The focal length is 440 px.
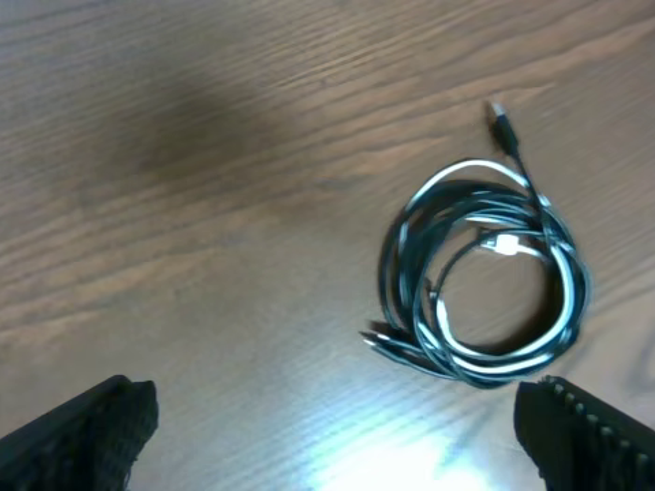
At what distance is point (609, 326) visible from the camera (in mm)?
322

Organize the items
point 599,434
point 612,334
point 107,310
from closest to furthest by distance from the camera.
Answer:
point 599,434, point 107,310, point 612,334

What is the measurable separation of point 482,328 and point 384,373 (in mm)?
78

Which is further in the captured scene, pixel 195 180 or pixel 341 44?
pixel 341 44

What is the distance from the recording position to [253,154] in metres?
0.317

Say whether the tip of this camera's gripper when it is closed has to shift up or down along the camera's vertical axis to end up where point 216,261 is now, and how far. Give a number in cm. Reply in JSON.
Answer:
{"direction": "up", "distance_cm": 2.3}

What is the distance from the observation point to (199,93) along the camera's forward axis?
1.052ft

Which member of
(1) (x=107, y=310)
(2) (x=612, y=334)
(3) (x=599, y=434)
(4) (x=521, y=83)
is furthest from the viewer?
(4) (x=521, y=83)

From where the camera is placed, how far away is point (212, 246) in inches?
12.00

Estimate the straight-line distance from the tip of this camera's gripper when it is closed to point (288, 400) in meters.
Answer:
0.212

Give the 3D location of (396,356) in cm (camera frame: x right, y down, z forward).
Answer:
(4.6, 7.4, 29.6)

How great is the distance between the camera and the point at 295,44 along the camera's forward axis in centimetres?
33.3

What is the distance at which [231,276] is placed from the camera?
303mm

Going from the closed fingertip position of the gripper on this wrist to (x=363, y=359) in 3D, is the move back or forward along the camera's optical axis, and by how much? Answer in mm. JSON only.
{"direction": "forward", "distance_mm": 207}

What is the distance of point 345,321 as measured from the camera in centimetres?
30.5

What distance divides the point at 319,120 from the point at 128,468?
0.893 ft

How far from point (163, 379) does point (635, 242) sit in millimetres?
359

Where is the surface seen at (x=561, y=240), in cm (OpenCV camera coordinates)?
(16.3, -0.3, 30.3)

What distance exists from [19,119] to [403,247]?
10.96 inches

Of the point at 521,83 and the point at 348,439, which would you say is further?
the point at 521,83

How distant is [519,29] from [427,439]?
0.324 metres

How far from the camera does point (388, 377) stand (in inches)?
11.89

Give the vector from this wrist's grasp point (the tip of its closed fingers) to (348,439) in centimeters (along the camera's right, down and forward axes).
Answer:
(1.3, 9.5, 19.8)

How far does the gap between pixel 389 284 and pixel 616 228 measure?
18.6 cm

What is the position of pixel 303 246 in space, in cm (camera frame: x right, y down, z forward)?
(-1.6, 0.0, 31.0)

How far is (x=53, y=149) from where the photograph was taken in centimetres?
30.6

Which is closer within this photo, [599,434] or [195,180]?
[599,434]
